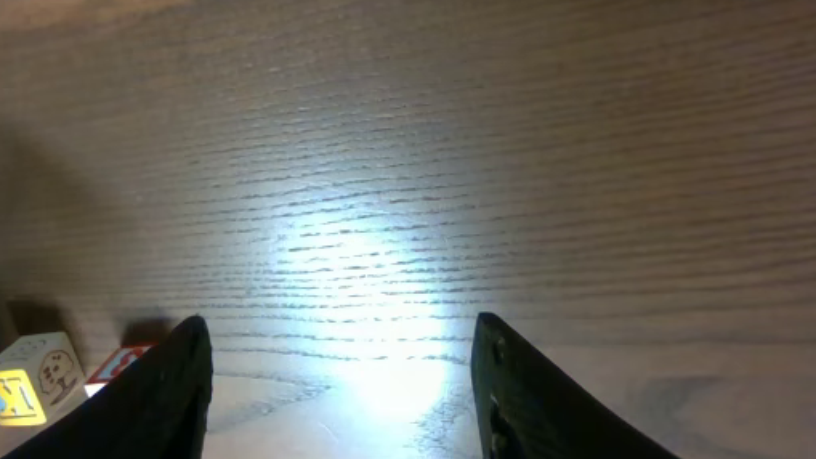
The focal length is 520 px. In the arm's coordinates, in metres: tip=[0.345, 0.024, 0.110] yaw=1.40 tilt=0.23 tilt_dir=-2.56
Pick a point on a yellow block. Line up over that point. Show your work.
Yellow block: pixel (5, 385)
Going straight down, the gripper lands at: (383, 179)
Offset right in the picture: about -0.172 m
Offset up in the picture: about -0.104 m
Picture right, in the arm's axes = (cos(yaw), sin(yaw)) = (cos(1.40), sin(1.40)) = (0.170, 0.985)
Picture up, in the arm's axes = (-sin(yaw), cos(yaw)) = (-0.985, 0.170)
Move = offset right * picture right + offset up * picture up = -0.172 * (0.170, 0.985) + (-0.104) * (-0.985, 0.170) = (0.073, -0.187) m
Target = tip + move = (0.345, 0.024) + (0.073, -0.187) = (0.418, -0.163) m
Distance to move = sqrt(0.073^2 + (-0.187)^2) = 0.201 m
Lined up before the move (within 0.02 m)? 0.201 >= 0.02, so no
